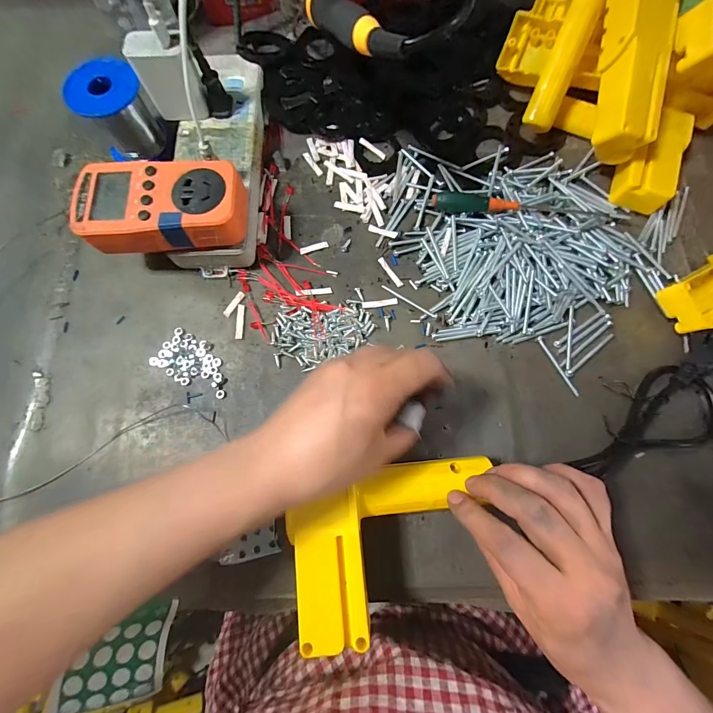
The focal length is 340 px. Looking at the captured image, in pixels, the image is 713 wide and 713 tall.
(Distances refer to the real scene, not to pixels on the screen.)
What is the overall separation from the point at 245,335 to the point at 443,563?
0.817 ft

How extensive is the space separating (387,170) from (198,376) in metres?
0.28

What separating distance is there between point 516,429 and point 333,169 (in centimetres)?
30.9

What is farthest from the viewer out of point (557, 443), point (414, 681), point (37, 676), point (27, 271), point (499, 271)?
point (27, 271)

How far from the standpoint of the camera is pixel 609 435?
10.37 inches

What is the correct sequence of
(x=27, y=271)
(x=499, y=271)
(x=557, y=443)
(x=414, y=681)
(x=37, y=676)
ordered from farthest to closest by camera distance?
(x=27, y=271) > (x=499, y=271) > (x=557, y=443) > (x=414, y=681) > (x=37, y=676)

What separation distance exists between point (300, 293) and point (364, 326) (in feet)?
0.22

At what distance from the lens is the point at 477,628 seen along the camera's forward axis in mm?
295

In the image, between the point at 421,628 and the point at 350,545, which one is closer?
the point at 350,545

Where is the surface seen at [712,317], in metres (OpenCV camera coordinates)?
(0.296, -0.032, 0.280)

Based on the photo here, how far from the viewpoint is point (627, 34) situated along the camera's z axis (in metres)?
0.27

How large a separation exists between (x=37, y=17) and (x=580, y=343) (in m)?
0.78

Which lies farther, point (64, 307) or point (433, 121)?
point (433, 121)

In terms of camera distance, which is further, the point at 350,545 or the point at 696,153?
the point at 696,153

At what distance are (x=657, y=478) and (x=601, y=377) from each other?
8.8 cm

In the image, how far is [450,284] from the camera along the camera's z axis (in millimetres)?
306

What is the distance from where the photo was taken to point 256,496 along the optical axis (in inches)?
6.52

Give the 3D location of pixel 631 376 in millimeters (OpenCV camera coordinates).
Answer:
(236, 17, 289)

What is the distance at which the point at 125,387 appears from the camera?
0.30m

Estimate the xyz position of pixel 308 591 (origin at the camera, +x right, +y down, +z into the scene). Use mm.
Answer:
(-30, 148, 212)

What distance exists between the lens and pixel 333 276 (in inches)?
12.52

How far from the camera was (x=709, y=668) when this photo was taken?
646mm

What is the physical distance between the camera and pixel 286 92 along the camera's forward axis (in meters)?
0.36
